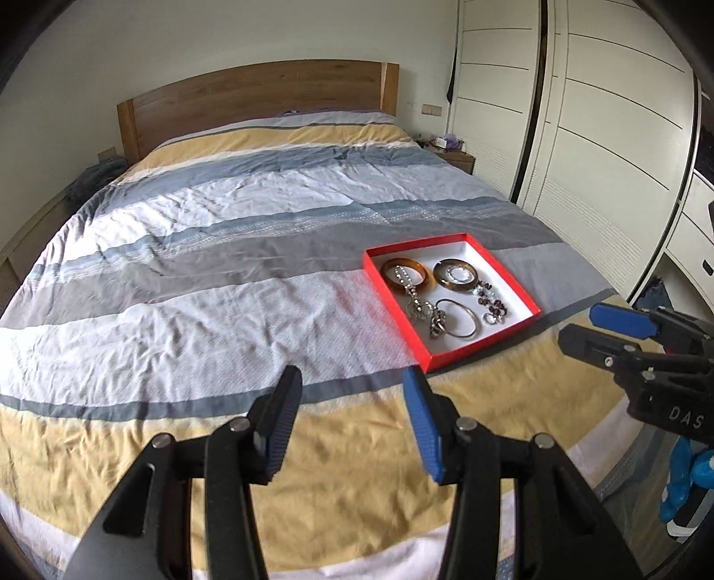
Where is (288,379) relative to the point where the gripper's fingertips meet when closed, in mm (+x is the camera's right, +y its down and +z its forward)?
(-27, -2, -21)

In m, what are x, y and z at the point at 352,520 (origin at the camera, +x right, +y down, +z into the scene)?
(-0.001, 0.194, 0.184)

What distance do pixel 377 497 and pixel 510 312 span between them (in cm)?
32.6

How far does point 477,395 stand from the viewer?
0.28 metres

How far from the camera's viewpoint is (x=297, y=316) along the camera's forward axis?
36.3 centimetres

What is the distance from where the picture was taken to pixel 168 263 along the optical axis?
17.35 inches

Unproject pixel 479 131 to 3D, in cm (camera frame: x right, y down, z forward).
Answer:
(85.9, -115.9, 147.3)

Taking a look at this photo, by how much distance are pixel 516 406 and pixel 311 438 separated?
23.7cm

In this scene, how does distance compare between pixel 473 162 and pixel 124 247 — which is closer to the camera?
pixel 124 247

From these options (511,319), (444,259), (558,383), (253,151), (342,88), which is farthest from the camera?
(342,88)

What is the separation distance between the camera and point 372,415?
26.9 cm

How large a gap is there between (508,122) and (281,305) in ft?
5.63

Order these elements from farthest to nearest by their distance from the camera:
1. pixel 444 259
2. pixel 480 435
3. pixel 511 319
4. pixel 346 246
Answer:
pixel 346 246 > pixel 444 259 > pixel 511 319 > pixel 480 435

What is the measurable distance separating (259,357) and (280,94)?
1.68 m

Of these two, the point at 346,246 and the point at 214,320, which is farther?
the point at 346,246

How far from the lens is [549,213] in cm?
115.8

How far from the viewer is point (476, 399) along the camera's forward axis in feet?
0.92

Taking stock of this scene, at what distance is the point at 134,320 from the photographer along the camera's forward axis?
32.8cm

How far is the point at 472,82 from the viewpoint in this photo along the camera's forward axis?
4.351 ft

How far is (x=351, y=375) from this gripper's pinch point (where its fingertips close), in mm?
181

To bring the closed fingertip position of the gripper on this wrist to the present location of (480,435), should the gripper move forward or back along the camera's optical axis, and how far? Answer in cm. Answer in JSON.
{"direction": "back", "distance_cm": 5.9}

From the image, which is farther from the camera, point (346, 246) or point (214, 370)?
point (346, 246)

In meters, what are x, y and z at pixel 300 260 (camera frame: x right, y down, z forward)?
(-0.090, -0.068, 0.453)

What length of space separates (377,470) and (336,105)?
185.6cm

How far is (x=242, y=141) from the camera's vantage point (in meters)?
1.08

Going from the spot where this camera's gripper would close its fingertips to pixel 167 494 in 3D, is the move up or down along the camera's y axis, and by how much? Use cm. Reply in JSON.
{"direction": "down", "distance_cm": 1.7}

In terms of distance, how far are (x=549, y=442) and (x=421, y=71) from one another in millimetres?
2193
